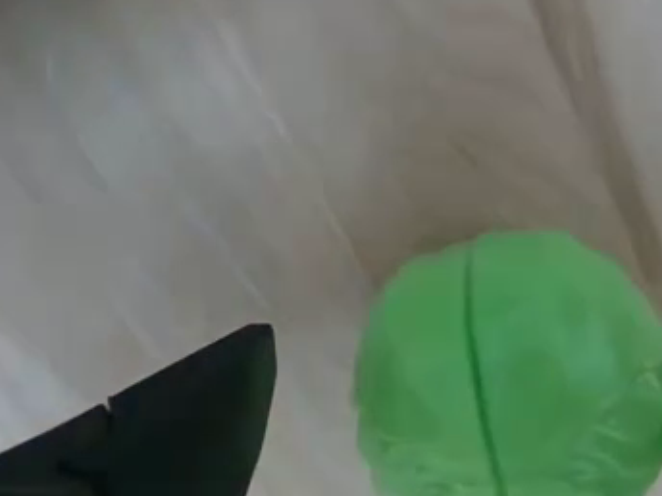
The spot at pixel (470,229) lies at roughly 0.112 metres from the camera.
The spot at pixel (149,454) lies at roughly 0.070 metres from the camera.
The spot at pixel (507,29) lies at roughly 0.102 metres from the camera.
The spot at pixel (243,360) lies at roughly 0.094 metres from the camera.
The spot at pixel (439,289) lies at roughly 0.090 metres from the camera.
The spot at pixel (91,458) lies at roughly 0.066 metres from the camera.
